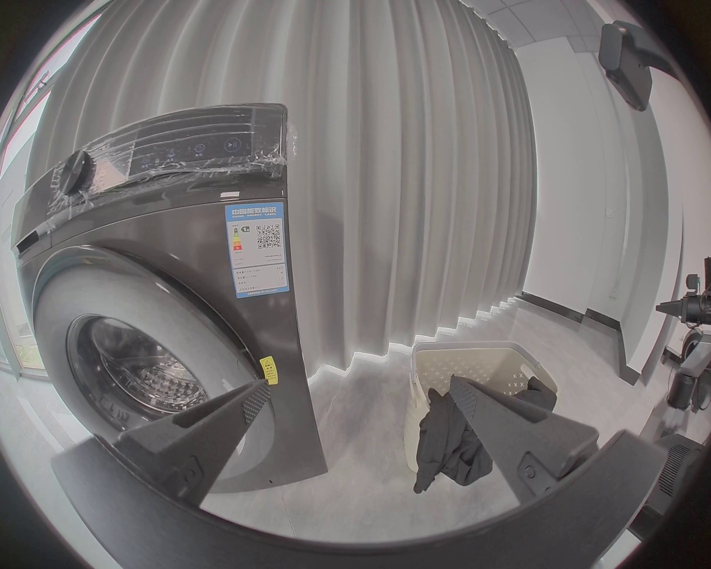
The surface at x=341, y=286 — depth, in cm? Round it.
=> about 74cm
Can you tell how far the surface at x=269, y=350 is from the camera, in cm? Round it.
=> about 25cm
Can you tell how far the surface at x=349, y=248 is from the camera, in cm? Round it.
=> about 72cm
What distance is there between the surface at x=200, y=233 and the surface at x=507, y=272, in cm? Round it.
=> about 187cm
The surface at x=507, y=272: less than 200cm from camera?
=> yes
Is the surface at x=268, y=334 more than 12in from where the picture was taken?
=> no
